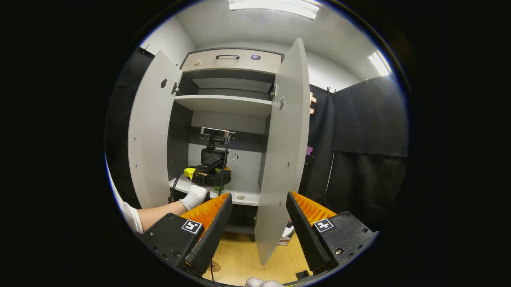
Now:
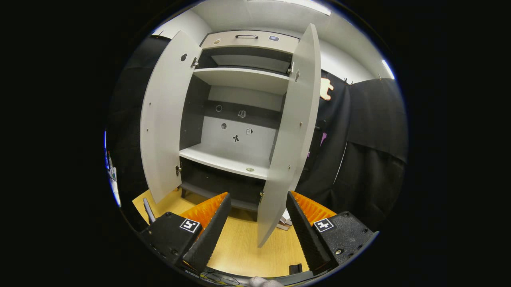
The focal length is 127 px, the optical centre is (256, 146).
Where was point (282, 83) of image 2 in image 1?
[265, 107]
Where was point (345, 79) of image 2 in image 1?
[327, 89]
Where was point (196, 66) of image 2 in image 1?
[177, 92]
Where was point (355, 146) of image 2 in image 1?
[343, 154]
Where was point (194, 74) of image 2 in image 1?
[175, 101]
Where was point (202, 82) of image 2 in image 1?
[184, 108]
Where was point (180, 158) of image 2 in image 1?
[171, 190]
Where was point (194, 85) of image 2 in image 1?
[176, 112]
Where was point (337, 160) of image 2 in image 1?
[325, 173]
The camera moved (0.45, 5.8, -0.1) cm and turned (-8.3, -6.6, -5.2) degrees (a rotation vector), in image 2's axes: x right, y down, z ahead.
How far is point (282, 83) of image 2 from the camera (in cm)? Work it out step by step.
Match in image 1: (265, 107)
Lens distortion: too large to triangulate
Estimated depth ≈ 49.0 cm
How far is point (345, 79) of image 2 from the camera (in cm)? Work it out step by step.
Match in image 1: (327, 89)
Lens distortion: too large to triangulate
Estimated depth ≈ 89.4 cm
